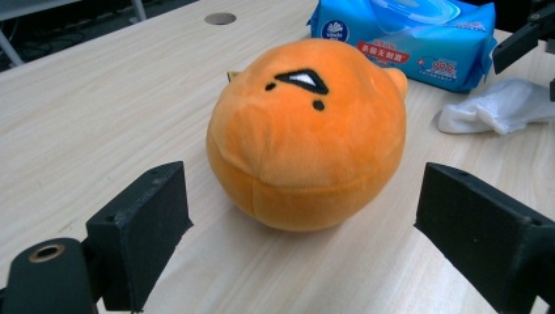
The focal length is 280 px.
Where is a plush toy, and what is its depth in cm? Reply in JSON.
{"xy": [308, 135], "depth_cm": 12.6}
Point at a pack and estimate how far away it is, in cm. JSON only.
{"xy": [407, 43], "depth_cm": 30.4}
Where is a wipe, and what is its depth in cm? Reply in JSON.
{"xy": [498, 107], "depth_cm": 26.1}
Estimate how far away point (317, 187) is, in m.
0.131
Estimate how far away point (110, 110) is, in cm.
28.6
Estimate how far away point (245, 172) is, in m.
0.134
